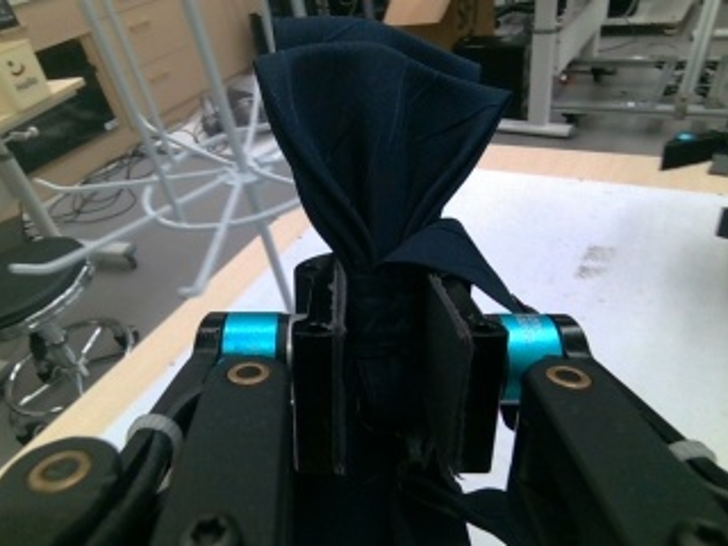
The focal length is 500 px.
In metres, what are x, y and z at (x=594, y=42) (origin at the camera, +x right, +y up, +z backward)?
(1.093, 1.098, -2.413)

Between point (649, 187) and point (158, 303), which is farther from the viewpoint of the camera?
point (158, 303)

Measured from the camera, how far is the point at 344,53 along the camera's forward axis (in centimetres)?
9.4

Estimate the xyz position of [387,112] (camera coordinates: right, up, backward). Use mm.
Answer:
(4, 31, -96)

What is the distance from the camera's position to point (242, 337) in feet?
0.278

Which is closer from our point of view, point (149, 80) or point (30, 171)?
point (30, 171)

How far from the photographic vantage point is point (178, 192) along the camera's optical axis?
7.037 feet

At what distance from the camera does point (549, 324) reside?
0.086 metres

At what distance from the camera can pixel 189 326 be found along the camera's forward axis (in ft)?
1.582

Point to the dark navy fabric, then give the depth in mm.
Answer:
[383, 160], 96 mm

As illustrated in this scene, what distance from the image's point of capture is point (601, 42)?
102.83 inches

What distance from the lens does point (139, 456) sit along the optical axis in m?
0.061

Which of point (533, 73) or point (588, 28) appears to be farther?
point (588, 28)

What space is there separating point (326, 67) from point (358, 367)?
58 millimetres

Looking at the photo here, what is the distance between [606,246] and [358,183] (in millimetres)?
435

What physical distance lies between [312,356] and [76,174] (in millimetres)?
2774

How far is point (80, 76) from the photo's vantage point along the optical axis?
227.9 cm

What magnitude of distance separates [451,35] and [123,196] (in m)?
1.593
